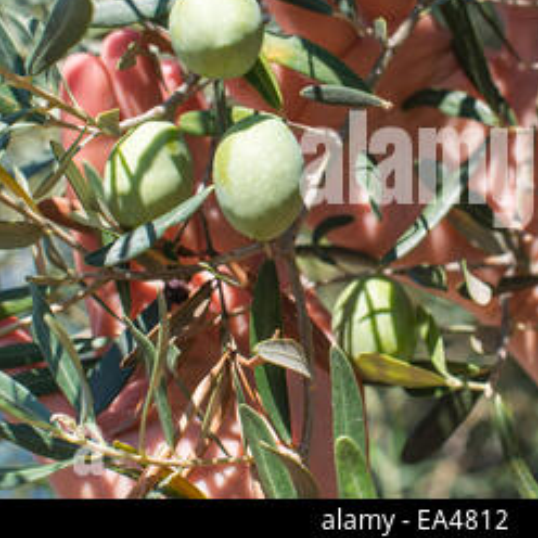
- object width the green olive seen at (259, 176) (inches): 0.7
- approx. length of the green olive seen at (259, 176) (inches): 1.0
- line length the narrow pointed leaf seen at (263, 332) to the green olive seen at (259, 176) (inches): 1.7
